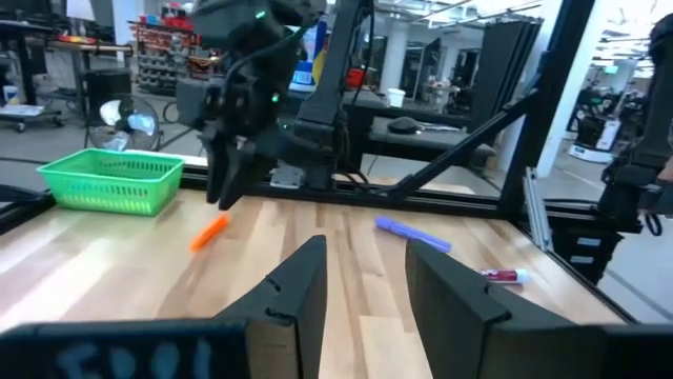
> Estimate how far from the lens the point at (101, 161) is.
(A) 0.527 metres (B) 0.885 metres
A
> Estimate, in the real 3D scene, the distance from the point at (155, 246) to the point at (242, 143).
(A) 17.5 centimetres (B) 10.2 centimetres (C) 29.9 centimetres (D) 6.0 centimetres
A
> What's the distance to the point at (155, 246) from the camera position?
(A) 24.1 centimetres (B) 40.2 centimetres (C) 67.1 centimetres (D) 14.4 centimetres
B
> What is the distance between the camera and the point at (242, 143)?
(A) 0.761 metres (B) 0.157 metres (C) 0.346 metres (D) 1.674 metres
C
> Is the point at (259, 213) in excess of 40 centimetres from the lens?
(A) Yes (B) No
A
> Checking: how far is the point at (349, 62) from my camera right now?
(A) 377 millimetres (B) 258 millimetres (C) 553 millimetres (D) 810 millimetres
C
